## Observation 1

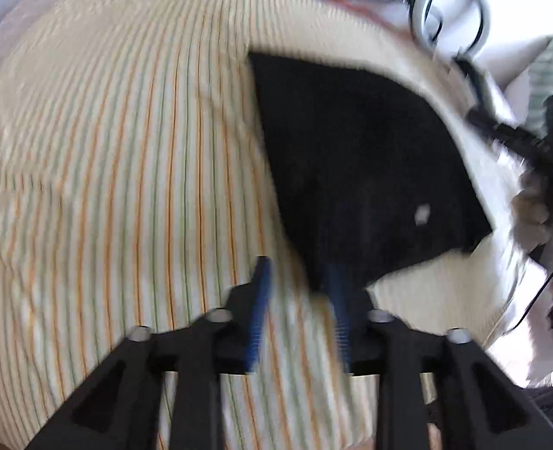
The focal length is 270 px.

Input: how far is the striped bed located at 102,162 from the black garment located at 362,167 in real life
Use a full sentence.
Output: As the crow flies, the black garment located at 362,167 to the striped bed located at 102,162 is 7.0 in.
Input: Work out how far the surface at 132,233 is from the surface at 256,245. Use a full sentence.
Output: In the real scene, the surface at 132,233 and the surface at 256,245 are separated by 2.8 in, point to point.
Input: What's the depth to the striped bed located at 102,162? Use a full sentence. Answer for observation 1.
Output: The striped bed located at 102,162 is at a depth of 5.3 in.
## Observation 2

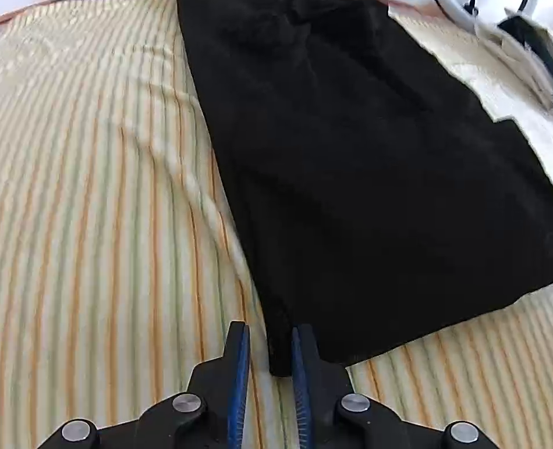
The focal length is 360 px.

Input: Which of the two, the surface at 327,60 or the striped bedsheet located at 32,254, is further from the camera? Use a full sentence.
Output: From the camera's viewpoint, the farther of the surface at 327,60 and the striped bedsheet located at 32,254 is the surface at 327,60.
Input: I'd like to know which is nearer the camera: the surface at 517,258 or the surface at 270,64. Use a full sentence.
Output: Of the two, the surface at 517,258 and the surface at 270,64, the one nearest the camera is the surface at 517,258.
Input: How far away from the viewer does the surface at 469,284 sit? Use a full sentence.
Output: In camera coordinates, the surface at 469,284 has a depth of 5.9 in.
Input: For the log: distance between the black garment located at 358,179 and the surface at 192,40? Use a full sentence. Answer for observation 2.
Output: distance from the black garment located at 358,179 to the surface at 192,40 is roughly 7.2 in
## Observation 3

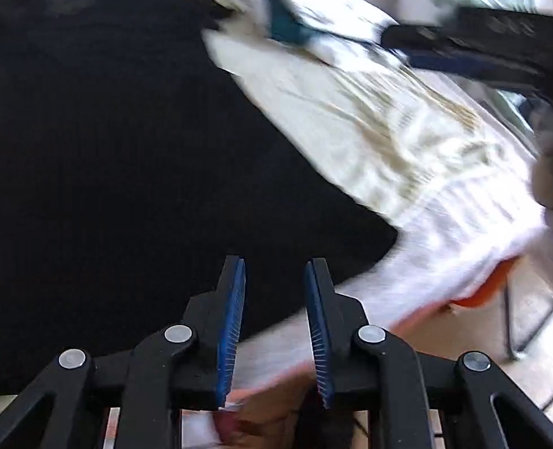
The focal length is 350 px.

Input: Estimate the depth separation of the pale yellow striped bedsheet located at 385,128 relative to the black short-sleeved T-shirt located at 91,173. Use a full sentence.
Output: The depth gap between the black short-sleeved T-shirt located at 91,173 and the farther pale yellow striped bedsheet located at 385,128 is 5.4 in.
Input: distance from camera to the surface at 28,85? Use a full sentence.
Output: The estimated depth of the surface at 28,85 from the camera is 8.6 in.
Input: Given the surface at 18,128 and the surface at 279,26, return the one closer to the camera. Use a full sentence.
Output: Of the surface at 279,26 and the surface at 18,128, the one nearer the lens is the surface at 18,128.
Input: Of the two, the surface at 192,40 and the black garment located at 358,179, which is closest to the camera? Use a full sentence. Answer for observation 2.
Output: Between the surface at 192,40 and the black garment located at 358,179, the one more in the foreground is the black garment located at 358,179.
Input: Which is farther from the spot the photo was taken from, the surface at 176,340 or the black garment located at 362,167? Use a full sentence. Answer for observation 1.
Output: Of the pair the surface at 176,340 and the black garment located at 362,167, the one farther out is the black garment located at 362,167.
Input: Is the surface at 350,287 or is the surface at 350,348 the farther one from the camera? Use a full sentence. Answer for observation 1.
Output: Comparing the surface at 350,348 and the surface at 350,287, the more distant object is the surface at 350,287.
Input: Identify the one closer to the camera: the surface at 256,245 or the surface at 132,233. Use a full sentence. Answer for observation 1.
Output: Comparing the surface at 256,245 and the surface at 132,233, the smaller distance from the camera belongs to the surface at 132,233.
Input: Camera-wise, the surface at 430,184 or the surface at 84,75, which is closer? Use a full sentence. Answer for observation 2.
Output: Of the surface at 430,184 and the surface at 84,75, the one in front from the camera's view is the surface at 430,184.
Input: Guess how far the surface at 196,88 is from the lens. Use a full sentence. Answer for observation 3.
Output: The camera is separated from the surface at 196,88 by 10.7 in.
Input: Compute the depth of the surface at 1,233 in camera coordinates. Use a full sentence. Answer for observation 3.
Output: Measured from the camera, the surface at 1,233 is 5.8 in away.
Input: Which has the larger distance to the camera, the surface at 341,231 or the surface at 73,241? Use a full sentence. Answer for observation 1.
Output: Of the surface at 341,231 and the surface at 73,241, the one with the larger depth is the surface at 341,231.
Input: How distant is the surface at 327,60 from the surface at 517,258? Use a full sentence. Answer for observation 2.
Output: The surface at 327,60 lies at a distance from the surface at 517,258 of about 7.6 in.
